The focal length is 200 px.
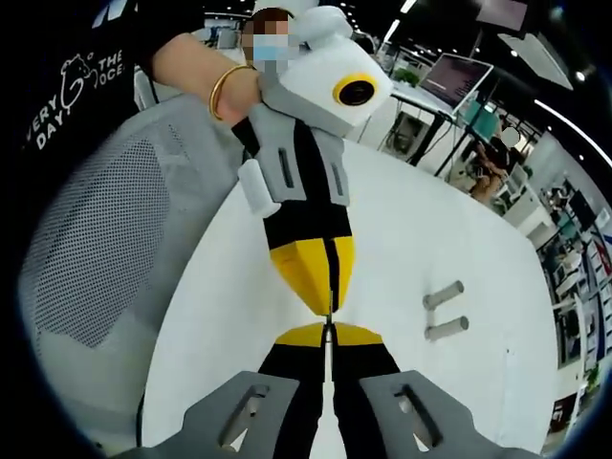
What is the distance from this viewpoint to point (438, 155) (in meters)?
1.687

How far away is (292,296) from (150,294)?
20.8 centimetres

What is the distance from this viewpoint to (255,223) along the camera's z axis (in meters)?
0.266

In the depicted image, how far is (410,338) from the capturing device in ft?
0.717

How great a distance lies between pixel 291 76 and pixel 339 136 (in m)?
0.072

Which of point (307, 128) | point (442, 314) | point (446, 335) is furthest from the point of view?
point (442, 314)

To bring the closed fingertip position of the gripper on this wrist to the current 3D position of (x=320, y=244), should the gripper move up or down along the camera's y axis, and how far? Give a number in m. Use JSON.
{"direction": "up", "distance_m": 0.056}

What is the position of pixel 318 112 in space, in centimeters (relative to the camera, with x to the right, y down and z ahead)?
(0.0, -7.8, 11.4)

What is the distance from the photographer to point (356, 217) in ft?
1.043

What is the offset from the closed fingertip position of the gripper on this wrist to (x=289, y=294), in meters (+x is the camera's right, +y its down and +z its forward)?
(-0.038, 0.007, 0.096)

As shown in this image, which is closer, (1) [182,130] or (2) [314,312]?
(2) [314,312]

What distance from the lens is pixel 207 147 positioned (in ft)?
0.812

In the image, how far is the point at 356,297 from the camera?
9.39 inches

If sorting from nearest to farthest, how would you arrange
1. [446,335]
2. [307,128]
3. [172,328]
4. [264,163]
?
[264,163] < [307,128] < [172,328] < [446,335]

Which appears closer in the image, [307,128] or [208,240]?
[307,128]

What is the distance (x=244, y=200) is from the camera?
28.3 cm

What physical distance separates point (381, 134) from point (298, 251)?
1851mm

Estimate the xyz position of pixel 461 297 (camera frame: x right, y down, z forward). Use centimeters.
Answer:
(24.8, 11.2, 27.7)

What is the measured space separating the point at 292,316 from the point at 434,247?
27.8cm

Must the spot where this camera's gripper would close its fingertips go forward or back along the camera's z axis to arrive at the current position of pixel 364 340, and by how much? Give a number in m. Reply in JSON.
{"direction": "back", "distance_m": 0.042}

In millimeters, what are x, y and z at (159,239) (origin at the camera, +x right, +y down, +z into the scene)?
(-210, 8, 207)

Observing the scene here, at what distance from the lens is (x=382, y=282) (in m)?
0.260

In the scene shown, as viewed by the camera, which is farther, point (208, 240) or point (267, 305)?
point (208, 240)

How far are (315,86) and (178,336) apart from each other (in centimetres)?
24.9

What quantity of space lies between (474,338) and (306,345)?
13.21 inches

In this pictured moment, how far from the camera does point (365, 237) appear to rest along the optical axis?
29.9 centimetres

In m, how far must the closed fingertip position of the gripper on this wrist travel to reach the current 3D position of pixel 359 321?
0.113
